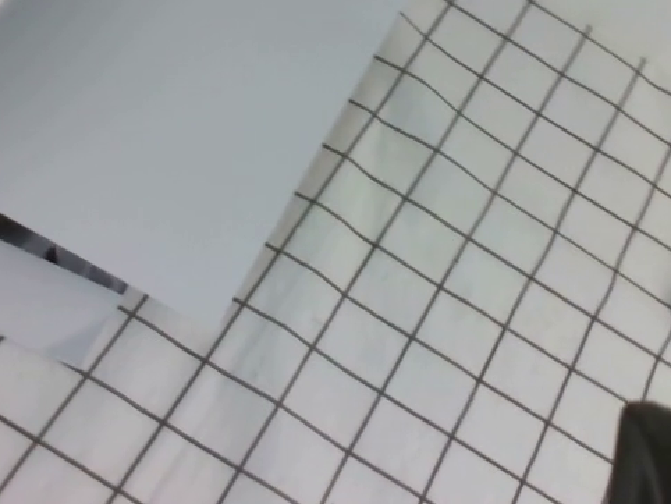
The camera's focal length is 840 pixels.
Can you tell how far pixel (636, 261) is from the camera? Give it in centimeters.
55.4 cm
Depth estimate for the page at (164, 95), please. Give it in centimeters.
49.1 cm
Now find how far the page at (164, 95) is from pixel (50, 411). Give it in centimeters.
18.7 cm
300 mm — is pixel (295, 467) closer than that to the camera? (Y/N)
N
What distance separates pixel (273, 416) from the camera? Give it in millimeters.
459 mm
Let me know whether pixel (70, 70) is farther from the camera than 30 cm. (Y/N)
Y
